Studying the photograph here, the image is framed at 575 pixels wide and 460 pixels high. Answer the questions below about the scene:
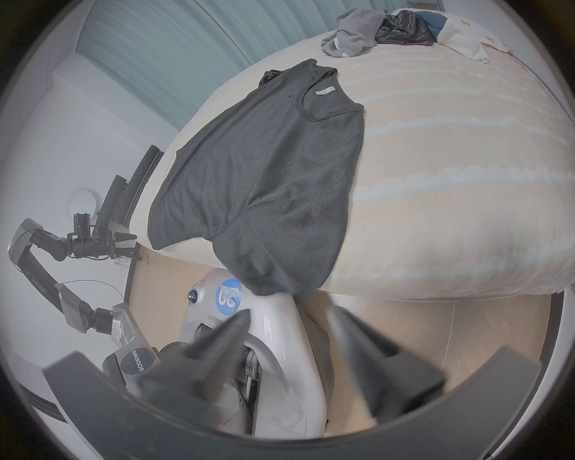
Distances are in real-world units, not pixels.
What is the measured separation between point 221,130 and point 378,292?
17.95 inches

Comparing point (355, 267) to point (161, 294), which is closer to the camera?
point (355, 267)

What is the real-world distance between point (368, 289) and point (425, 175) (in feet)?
0.368

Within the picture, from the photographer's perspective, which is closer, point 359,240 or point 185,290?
point 359,240

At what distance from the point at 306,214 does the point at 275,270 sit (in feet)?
0.225

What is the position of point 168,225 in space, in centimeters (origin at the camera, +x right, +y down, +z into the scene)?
(-26.6, -0.9, 29.7)

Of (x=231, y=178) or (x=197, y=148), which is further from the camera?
(x=197, y=148)

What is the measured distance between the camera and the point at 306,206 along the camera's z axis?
5.25 inches

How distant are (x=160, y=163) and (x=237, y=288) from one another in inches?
34.93

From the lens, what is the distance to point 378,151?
12.6 cm

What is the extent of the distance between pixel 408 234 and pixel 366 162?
7.5cm

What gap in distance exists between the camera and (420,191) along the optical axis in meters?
0.097

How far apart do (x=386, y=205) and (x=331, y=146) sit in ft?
0.283

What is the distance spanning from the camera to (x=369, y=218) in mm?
114

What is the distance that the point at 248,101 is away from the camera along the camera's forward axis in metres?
0.331

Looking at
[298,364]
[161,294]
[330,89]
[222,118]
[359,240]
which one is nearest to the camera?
[359,240]

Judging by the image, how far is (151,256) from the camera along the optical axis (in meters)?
1.406

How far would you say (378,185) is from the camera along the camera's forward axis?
0.116 meters

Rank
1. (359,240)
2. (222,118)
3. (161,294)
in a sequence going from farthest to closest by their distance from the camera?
(161,294) → (222,118) → (359,240)

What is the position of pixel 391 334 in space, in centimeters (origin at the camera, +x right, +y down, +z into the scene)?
(30.4, 30.2, 34.5)

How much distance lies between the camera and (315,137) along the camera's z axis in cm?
16.8

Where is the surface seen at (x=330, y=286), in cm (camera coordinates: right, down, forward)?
(4.5, 5.8, 15.2)

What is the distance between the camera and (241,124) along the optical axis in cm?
28.9
